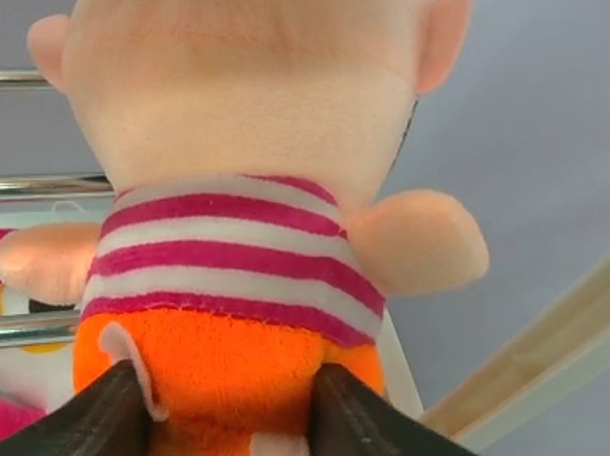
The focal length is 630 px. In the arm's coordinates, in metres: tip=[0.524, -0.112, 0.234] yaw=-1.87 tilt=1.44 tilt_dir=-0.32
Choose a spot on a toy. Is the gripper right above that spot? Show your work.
Toy: at (241, 85)
Going straight down, the gripper lands at: (217, 365)
Gap right in the image ~ -0.001 m
Gap up in the image ~ 0.048 m
Image right, in the arm's axes = (cos(yaw), sin(yaw)) = (cos(-1.87), sin(-1.87)) = (-0.295, -0.956)
Image up, in the arm's axes = (-sin(yaw), cos(yaw)) = (0.956, -0.295)
Move = gap right * image right + gap up * image up = -0.001 * (-0.295, -0.956) + 0.048 * (0.956, -0.295) = (0.046, -0.013) m
Target = tip + move = (0.524, -0.112) + (0.046, -0.013) = (0.570, -0.125) m
Distance to move = sqrt(0.046**2 + (-0.013)**2) = 0.048 m
Lined up (within 0.02 m)? 0.048 >= 0.02, so no
